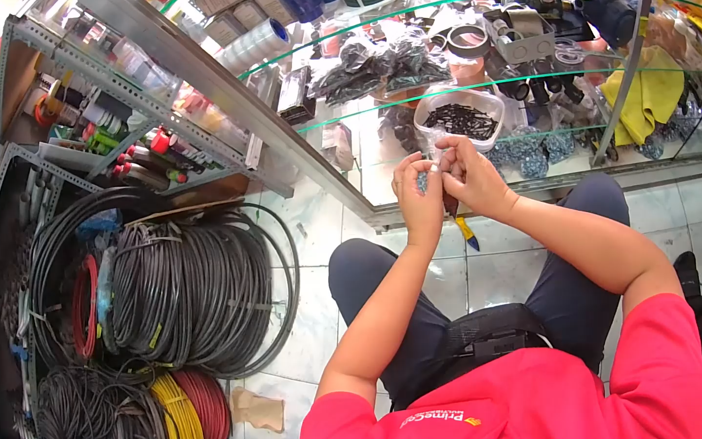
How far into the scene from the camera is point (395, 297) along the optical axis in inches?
14.89

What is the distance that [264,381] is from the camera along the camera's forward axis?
98.1cm

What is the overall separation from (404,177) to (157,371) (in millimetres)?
1131

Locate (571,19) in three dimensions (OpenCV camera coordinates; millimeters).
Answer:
(464, -421, 391)

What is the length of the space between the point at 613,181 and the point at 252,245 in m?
1.20

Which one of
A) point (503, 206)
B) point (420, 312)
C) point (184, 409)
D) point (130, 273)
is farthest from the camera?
point (184, 409)

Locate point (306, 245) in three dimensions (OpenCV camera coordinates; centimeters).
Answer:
(-16.6, 9.7, 110.4)

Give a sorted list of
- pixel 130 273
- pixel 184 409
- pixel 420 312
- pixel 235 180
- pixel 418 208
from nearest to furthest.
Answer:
pixel 418 208
pixel 420 312
pixel 130 273
pixel 184 409
pixel 235 180

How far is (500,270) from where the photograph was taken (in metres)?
0.78

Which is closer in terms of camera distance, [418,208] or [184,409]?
[418,208]

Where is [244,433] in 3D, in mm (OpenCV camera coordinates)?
(-429, 862, 930)

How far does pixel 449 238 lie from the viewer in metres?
0.86

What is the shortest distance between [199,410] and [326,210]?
940 millimetres

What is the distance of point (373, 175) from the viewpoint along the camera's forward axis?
2.941ft

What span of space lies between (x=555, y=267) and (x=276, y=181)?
1.06 metres

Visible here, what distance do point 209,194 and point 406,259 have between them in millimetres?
1168

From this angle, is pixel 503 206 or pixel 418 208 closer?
pixel 503 206

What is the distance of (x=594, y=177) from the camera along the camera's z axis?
327 mm

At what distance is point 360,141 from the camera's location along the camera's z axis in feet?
3.08

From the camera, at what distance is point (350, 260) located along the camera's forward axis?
47.8 centimetres

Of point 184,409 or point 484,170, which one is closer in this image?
point 484,170

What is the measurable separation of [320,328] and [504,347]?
2.379 ft

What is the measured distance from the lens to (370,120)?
93.1 centimetres
